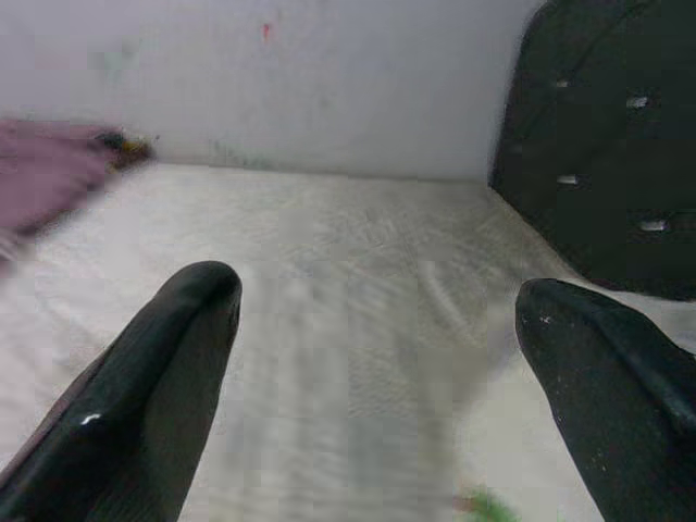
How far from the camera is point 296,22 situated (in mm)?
1185

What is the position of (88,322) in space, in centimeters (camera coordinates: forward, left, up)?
(66.6, 39.5, -9.1)

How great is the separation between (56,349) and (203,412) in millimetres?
656

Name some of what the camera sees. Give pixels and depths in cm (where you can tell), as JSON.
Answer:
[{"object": "dark tufted headboard", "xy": [603, 141]}, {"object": "white mattress", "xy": [359, 249], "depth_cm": 94.9}, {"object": "crumpled pink blanket", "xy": [50, 173]}, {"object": "white wall", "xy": [305, 77]}]

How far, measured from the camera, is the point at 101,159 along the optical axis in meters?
1.16

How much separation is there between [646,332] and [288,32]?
130.8 centimetres

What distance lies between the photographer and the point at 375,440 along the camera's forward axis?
0.53 m

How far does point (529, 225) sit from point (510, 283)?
0.31 m

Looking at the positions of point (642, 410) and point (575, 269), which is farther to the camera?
point (575, 269)

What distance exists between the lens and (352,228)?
103.3 centimetres

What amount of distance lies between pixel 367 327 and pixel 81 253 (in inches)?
22.14

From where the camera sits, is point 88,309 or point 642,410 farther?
point 88,309

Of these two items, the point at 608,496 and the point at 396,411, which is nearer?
the point at 608,496

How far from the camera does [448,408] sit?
58.5 centimetres

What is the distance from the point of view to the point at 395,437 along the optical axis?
53.5 centimetres

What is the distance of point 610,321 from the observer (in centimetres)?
7.5

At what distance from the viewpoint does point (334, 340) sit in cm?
68.2

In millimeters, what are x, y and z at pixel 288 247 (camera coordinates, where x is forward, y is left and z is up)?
(929, 131, 30)
